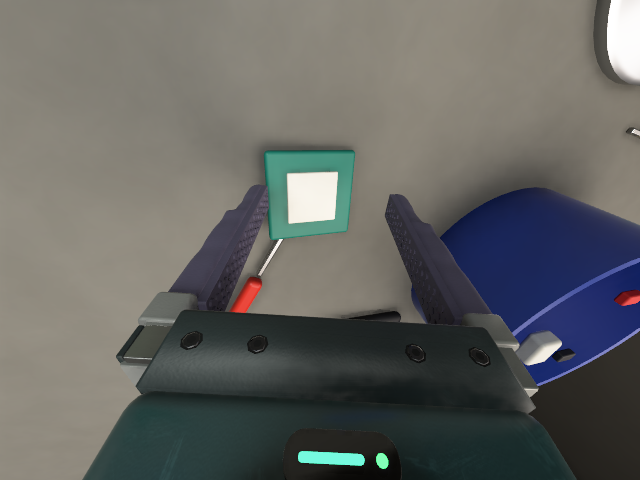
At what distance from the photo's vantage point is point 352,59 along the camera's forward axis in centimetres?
15.7

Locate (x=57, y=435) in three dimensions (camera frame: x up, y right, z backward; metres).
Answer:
(-0.250, -0.336, -0.312)

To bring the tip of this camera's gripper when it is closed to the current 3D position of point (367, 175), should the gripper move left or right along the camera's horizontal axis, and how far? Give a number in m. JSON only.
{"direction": "right", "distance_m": 0.035}

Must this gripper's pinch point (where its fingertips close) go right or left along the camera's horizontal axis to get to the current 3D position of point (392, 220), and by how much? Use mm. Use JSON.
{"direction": "right", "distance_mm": 40}

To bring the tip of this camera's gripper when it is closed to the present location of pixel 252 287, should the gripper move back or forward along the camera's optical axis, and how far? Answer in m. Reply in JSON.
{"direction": "forward", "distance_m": 0.064}

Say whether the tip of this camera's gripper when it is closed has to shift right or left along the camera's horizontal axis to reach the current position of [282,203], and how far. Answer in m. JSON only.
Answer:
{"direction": "left", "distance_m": 0.034}

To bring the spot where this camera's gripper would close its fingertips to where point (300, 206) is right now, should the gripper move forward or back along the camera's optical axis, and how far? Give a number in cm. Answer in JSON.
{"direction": "forward", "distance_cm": 2.4}

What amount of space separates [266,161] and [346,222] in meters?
0.084

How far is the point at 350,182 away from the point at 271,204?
66 mm

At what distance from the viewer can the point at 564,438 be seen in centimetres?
205.2

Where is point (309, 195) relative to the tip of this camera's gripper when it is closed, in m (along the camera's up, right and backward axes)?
(0.008, -0.014, -0.022)

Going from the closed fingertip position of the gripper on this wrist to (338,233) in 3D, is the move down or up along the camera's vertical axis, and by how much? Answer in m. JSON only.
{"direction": "down", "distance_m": 0.020}

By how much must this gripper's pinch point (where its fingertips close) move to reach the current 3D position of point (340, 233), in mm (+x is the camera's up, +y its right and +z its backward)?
(-20, 14, -69)

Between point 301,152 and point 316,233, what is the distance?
67mm

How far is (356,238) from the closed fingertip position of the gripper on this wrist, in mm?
87

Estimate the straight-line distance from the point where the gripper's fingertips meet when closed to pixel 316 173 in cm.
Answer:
2.9

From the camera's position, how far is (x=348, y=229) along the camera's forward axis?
0.770ft

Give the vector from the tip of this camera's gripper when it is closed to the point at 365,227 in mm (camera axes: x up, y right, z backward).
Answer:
(-14, 39, -72)

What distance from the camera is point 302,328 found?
0.199 feet

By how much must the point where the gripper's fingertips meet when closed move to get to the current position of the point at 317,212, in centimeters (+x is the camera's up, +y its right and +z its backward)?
(-0.4, -0.7, -3.1)
